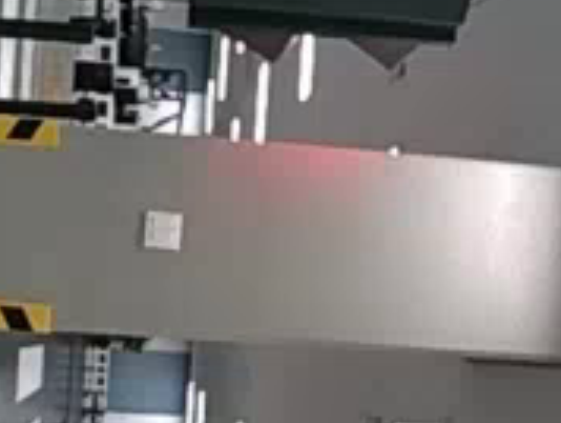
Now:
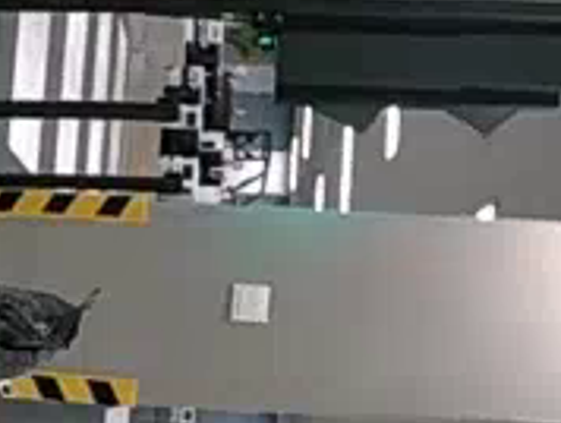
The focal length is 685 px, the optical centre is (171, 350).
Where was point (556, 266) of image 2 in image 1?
[448, 199]
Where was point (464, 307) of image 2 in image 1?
[365, 238]
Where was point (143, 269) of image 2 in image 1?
[55, 195]
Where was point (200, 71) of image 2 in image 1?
[114, 2]
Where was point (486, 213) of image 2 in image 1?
[390, 152]
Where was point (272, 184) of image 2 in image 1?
[188, 126]
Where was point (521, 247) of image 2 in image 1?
[418, 180]
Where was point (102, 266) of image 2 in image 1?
[13, 191]
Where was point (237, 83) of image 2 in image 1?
[153, 18]
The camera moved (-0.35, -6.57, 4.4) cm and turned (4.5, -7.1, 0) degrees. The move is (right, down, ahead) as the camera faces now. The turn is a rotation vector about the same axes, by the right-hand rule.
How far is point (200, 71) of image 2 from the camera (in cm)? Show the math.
Match in image 1: (114, 2)
Lens distortion: small
Corrected for the turn = (114, 2) rotated by (-4.5, 7.1, 0) degrees = (200, 68)
Disparity in y = 68 - 71 = -3 px, too small to triangulate
Depth by eye ≈ 924.9 cm
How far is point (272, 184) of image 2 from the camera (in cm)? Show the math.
Match in image 1: (188, 126)
Lens distortion: small
Corrected for the turn = (188, 126) rotated by (-4.5, 7.1, 0) degrees = (272, 182)
Disparity in y = 182 - 184 = -2 px, too small to triangulate
Depth by eye ≈ 929.6 cm
